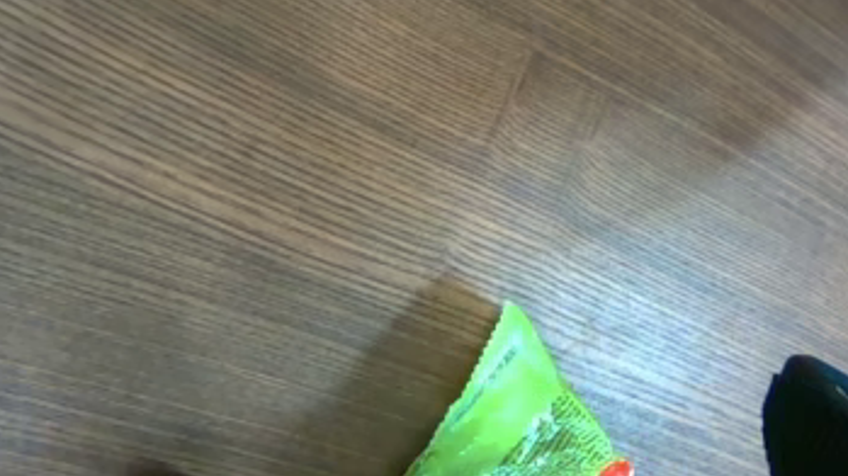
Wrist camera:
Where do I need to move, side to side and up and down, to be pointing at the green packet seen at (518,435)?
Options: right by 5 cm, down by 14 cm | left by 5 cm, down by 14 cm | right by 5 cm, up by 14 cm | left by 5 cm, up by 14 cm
right by 5 cm, down by 14 cm
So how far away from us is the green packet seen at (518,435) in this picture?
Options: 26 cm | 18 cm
26 cm
